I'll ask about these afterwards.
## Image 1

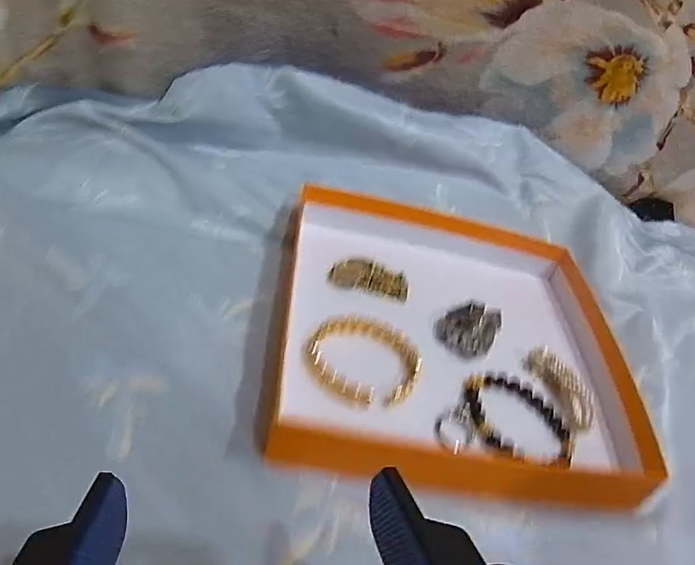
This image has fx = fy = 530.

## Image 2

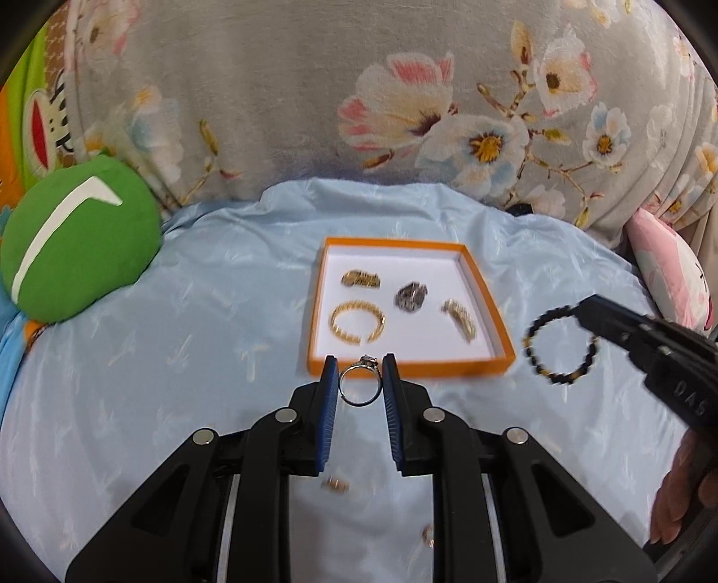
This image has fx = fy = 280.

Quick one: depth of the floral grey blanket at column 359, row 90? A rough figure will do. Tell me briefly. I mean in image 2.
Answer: Close to 0.33 m.
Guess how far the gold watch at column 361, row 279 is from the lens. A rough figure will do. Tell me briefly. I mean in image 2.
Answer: It's 0.35 m away.
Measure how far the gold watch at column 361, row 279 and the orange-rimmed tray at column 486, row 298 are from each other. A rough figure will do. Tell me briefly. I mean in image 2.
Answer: Around 0.16 m, point to point.
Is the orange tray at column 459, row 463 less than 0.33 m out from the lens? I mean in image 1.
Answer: Yes
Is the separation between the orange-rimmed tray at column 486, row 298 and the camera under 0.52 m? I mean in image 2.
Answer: Yes
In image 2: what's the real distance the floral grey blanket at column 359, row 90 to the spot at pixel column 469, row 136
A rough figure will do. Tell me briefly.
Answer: Around 0.20 m, point to point.
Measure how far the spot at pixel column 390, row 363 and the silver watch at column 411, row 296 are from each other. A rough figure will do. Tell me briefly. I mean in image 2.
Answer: Roughly 0.22 m in a straight line.
